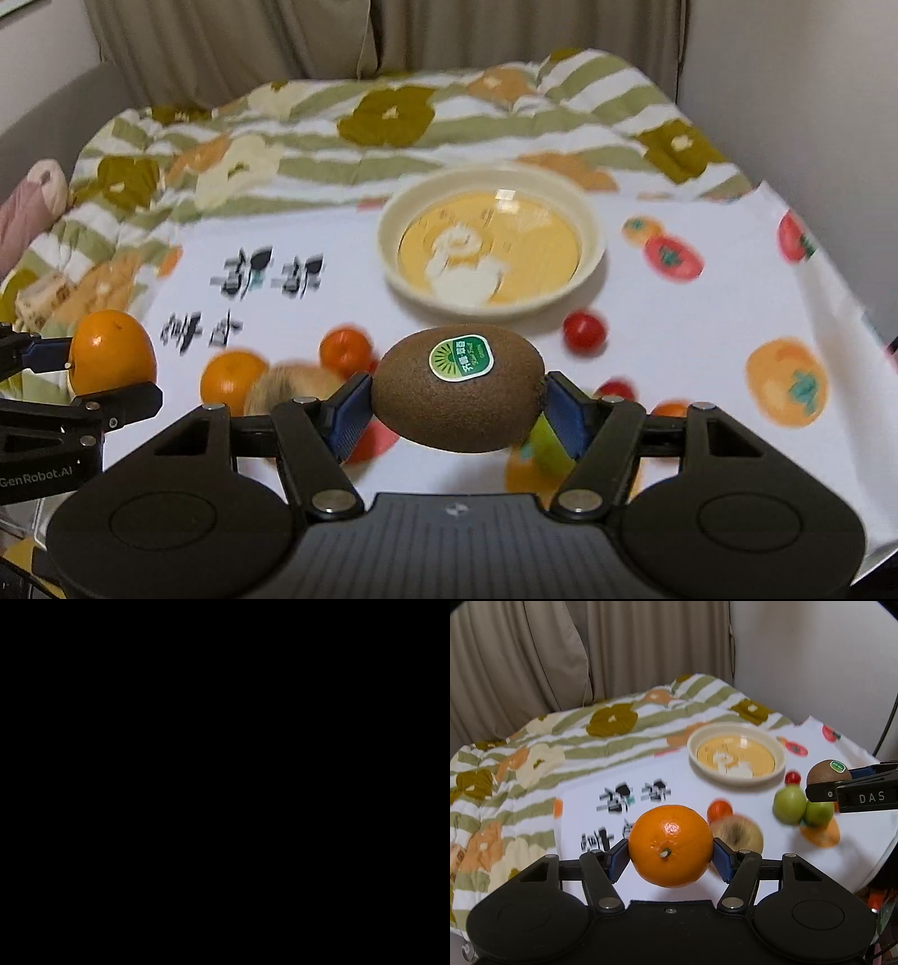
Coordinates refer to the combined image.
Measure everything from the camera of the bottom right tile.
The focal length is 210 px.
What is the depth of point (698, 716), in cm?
87.3
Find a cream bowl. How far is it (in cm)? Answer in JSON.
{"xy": [780, 752], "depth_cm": 36.9}
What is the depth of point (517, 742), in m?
0.989
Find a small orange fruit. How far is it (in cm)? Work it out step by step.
Position in the image: (719, 810)
Opposite edges: (706, 815), (730, 804)
Size in the image = √((730 − 706)² + (815 − 804)²) = 26 px
Actual size ≈ 3.7 cm
Distance from the camera = focal length × actual size / size in the image = 210 × 3.7 / 26 = 29.9 cm
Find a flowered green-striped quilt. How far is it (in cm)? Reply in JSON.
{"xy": [534, 758], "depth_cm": 79.1}
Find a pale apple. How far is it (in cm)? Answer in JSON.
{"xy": [744, 835], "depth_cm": 22.1}
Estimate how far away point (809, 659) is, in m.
0.703
